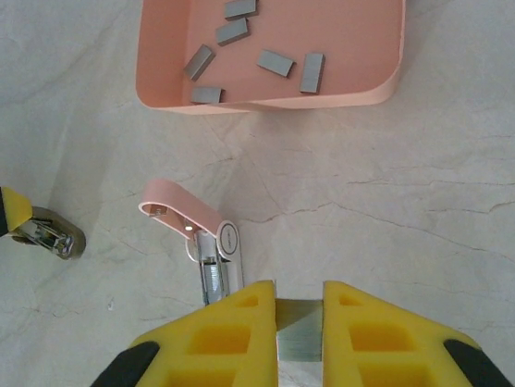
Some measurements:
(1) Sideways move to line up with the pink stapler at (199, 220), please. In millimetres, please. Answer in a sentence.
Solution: The horizontal offset in the image from the tool tip to the pink stapler at (199, 220) is 58 mm left.
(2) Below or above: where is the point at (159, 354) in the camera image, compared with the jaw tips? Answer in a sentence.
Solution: The point at (159, 354) appears below the jaw tips in the camera image.
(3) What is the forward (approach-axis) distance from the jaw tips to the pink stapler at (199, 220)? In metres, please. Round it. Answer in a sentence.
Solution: Along where the gripper points, the separation between its tips and the pink stapler at (199, 220) is 0.12 m.
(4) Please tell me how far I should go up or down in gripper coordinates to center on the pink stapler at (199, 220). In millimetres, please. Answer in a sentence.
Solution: The up/down move of the end effector in its own frame that lines it up with the pink stapler at (199, 220) is 55 mm down.
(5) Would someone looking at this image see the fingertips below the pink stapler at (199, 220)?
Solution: Yes.
